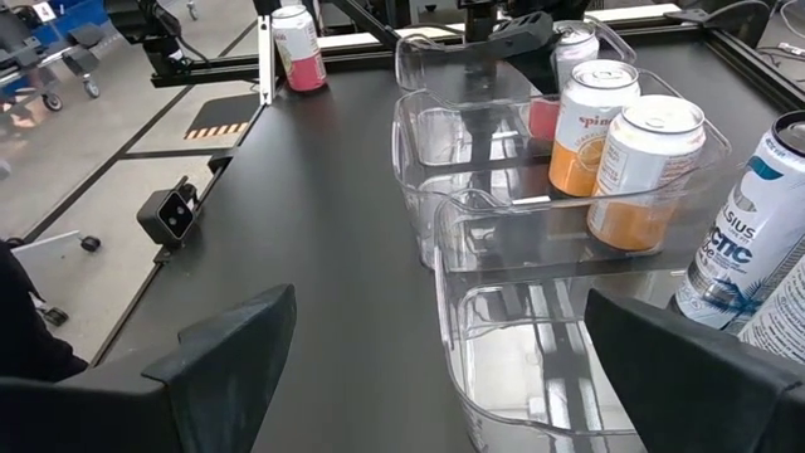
the small black clamp block at 166,214 measured width (metres) = 0.052
